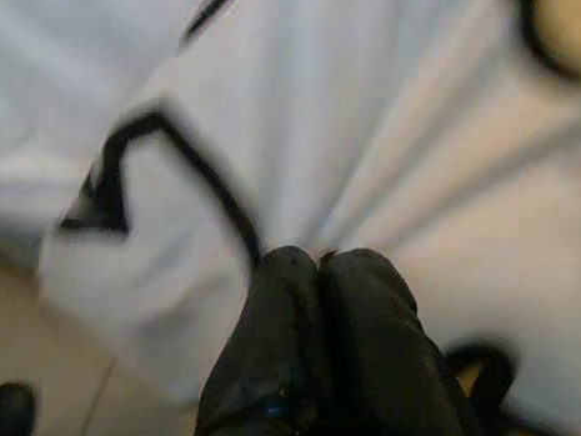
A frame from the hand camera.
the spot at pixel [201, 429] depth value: 6.7 cm.
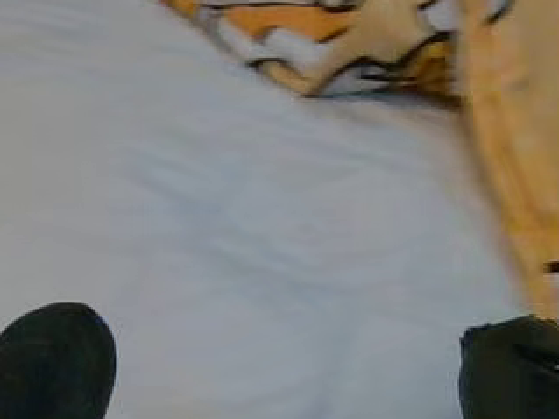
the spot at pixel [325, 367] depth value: 32.9 cm.
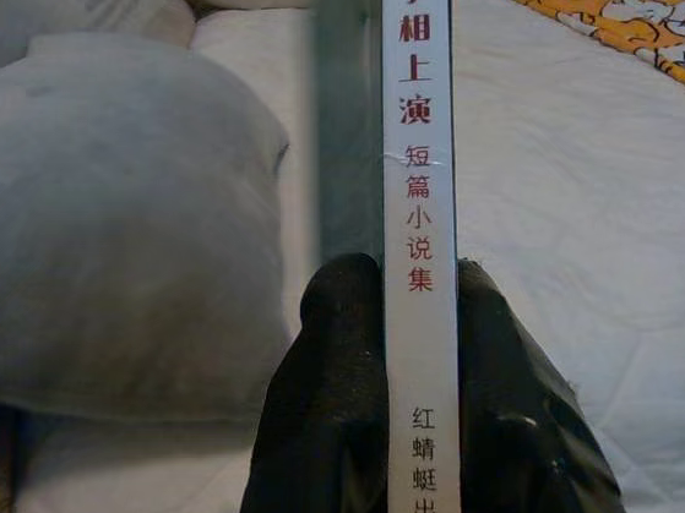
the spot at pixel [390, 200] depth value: 6.9 cm.
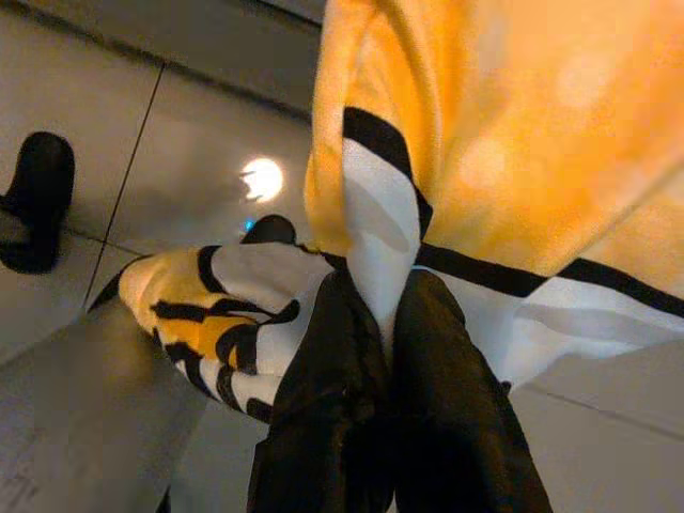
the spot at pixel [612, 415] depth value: 67.4 cm.
